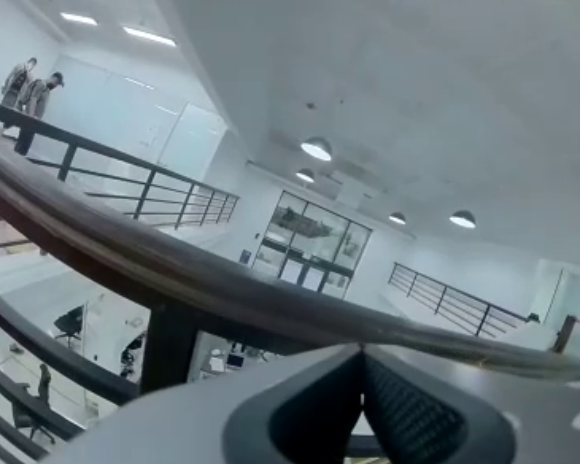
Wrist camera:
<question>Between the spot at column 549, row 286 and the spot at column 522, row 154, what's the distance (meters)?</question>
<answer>2.796</answer>
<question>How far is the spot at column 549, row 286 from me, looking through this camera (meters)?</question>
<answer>2.813</answer>
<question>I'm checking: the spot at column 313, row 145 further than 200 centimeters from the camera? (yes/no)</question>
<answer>Yes</answer>
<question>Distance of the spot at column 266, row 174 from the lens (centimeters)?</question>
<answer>702.5</answer>
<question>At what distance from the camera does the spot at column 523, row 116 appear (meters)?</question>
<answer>1.836</answer>
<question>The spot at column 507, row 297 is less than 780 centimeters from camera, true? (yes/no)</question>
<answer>Yes</answer>
